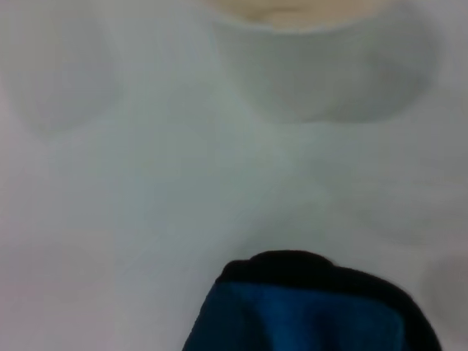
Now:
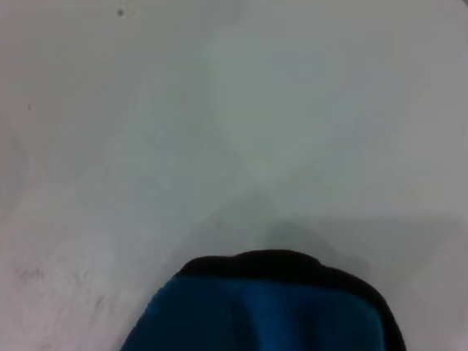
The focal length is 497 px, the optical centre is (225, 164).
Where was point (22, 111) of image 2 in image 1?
out of view
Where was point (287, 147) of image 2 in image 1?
out of view
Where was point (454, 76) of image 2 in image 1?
out of view
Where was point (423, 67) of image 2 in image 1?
out of view
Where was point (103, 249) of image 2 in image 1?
out of view
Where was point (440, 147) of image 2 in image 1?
out of view
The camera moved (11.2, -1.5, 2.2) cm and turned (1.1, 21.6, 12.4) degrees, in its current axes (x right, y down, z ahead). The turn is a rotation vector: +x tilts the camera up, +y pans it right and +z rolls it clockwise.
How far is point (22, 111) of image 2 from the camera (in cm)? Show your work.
Match in image 1: out of view, so can't triangulate
Depth: about 20.4 cm
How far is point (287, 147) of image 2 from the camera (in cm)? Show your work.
Match in image 1: out of view, so can't triangulate
Depth: about 22.2 cm
